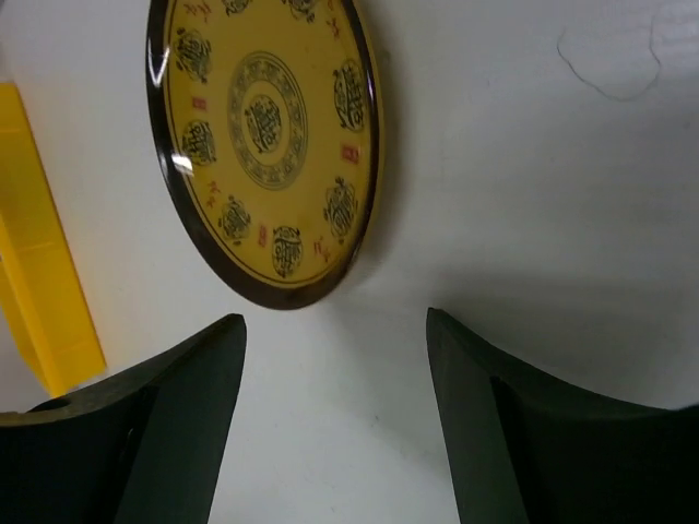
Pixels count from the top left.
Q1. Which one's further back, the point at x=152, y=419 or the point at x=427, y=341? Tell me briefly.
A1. The point at x=427, y=341 sits farther back.

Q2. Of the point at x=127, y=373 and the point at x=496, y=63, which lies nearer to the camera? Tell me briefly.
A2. It's the point at x=127, y=373.

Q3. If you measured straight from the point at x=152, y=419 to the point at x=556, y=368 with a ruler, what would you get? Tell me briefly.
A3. Straight line: 10.6 centimeters.

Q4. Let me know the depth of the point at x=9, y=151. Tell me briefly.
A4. Close to 44.5 centimeters.

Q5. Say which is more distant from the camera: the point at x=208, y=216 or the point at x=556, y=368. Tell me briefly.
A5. Probably the point at x=208, y=216.

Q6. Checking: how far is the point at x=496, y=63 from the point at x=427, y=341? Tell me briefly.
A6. Looks like 9.0 centimeters.

